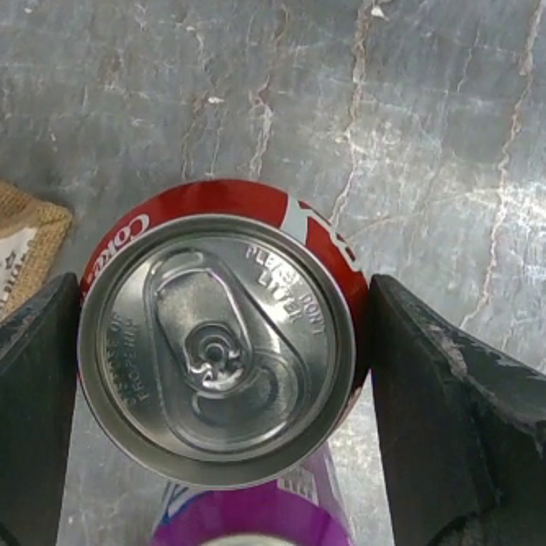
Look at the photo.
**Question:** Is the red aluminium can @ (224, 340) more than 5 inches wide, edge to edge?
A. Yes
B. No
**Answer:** B

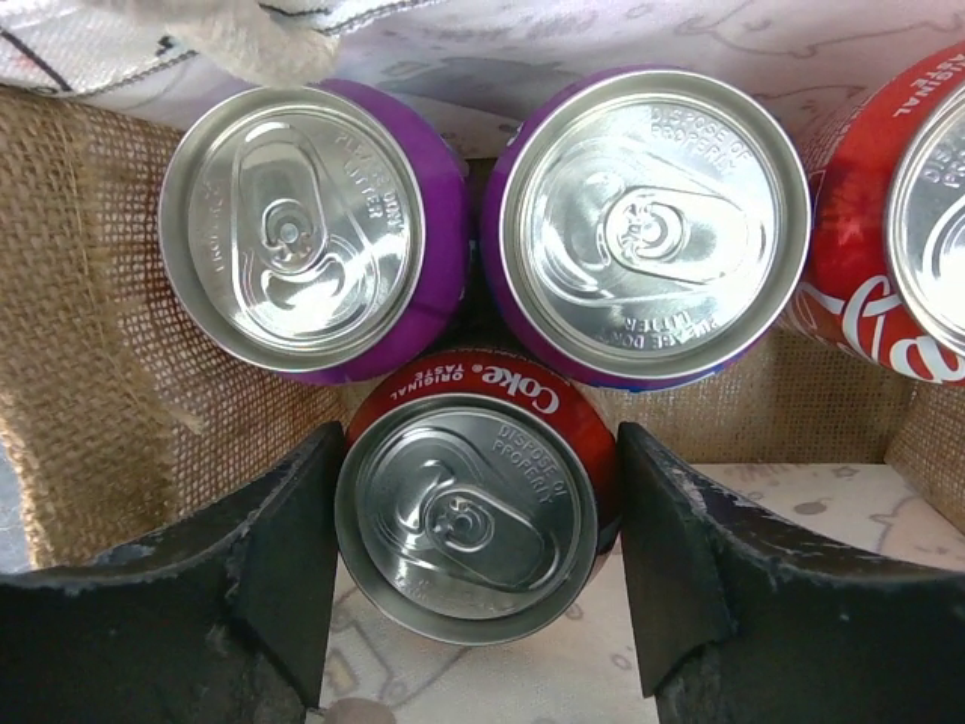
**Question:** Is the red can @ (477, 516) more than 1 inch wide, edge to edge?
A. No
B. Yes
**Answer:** B

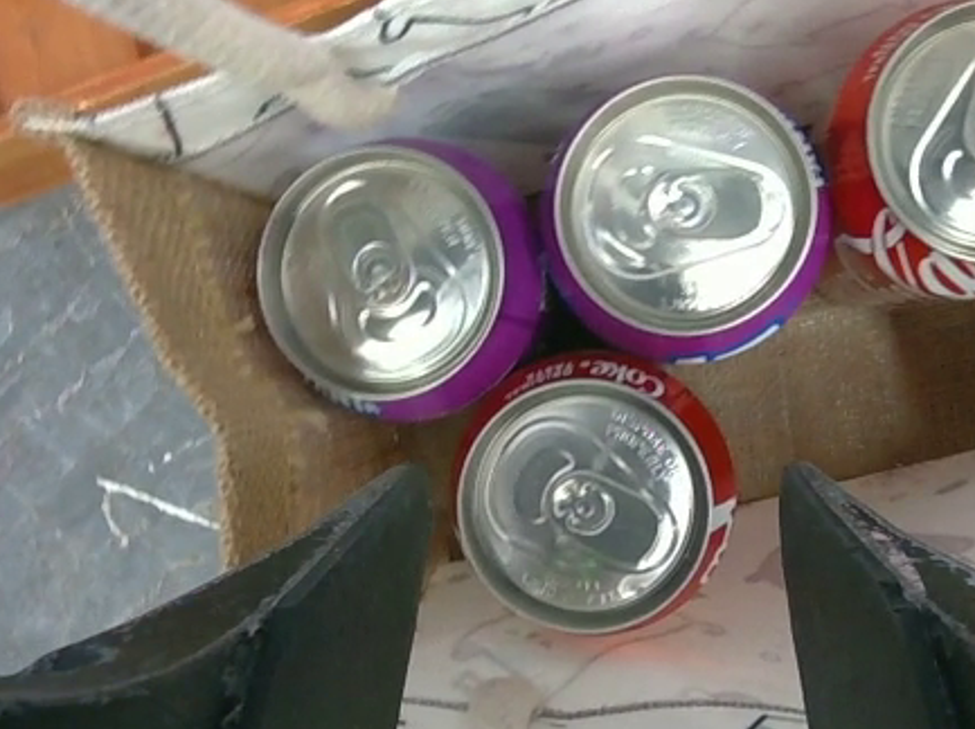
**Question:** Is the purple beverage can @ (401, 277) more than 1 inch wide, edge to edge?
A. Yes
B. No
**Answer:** A

